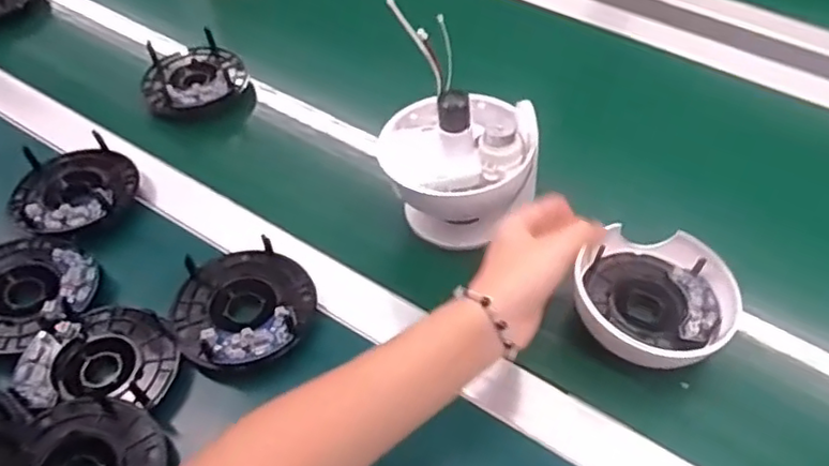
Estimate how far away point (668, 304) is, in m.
0.466
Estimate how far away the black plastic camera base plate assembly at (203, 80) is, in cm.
65.6
